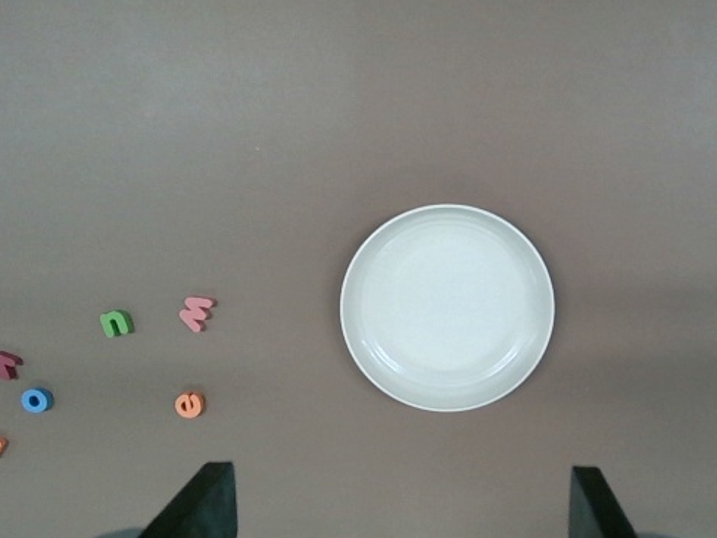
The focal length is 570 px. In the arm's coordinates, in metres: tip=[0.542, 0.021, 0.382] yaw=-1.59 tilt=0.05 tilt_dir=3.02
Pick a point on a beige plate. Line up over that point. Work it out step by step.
Beige plate: pixel (445, 308)
Where the gripper would land: (431, 269)
Offset right in the image ~ 0.012 m
Offset up in the image ~ -0.039 m
Image right, in the arm's axes = (cos(yaw), sin(yaw)) = (cos(-1.59), sin(-1.59)) = (-0.019, -1.000)
Image up, in the arm's axes = (-sin(yaw), cos(yaw)) = (1.000, -0.019)
Move = offset right * image right + offset up * image up = 0.012 * (-0.019, -1.000) + (-0.039) * (1.000, -0.019) = (-0.039, -0.011) m
Goal = tip + move = (0.542, 0.021) + (-0.039, -0.011) = (0.503, 0.010) m
Distance to move = sqrt((-0.039)**2 + (-0.011)**2) = 0.041 m
Lined up before moving (within 0.02 m)? 0.041 >= 0.02, so no
